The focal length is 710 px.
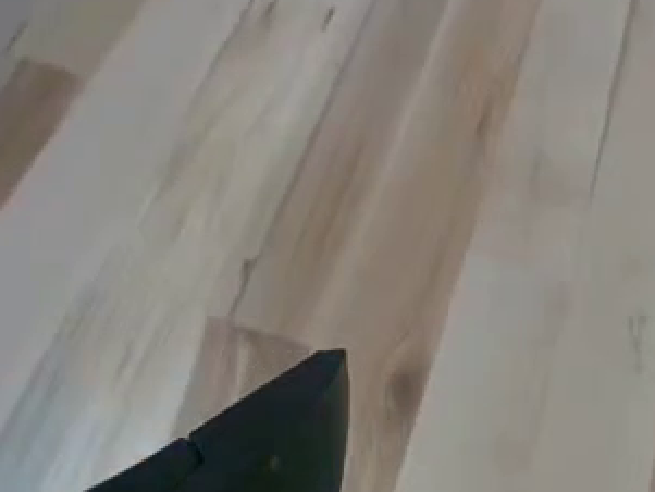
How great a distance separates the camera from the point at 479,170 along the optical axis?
29.9 centimetres

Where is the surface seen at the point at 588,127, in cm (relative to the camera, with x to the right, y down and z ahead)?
(11.9, -5.4, 30.8)

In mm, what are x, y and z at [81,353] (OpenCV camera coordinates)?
(-85, 38, 266)

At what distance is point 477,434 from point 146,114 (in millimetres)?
190

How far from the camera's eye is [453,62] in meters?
0.33

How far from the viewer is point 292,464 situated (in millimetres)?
80

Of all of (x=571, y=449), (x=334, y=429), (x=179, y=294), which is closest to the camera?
(x=334, y=429)

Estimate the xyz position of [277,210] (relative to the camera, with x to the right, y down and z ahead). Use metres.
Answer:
(-0.019, -0.014, 0.291)

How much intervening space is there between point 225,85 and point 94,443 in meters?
0.16

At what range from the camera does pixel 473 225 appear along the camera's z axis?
0.938ft

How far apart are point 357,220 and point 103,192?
0.10 meters

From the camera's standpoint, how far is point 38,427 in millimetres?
254

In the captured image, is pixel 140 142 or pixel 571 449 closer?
pixel 571 449

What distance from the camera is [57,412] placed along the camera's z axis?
256 millimetres

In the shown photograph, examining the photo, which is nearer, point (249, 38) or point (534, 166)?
point (534, 166)

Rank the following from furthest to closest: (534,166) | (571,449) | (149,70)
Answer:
(149,70), (534,166), (571,449)

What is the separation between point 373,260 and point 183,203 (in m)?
0.08

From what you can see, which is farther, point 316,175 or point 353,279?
point 316,175

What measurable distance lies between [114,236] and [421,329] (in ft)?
0.40

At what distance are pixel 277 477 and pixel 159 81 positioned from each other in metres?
0.27

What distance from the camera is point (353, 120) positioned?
311mm

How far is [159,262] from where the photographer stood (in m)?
0.28

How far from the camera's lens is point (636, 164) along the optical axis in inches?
11.74
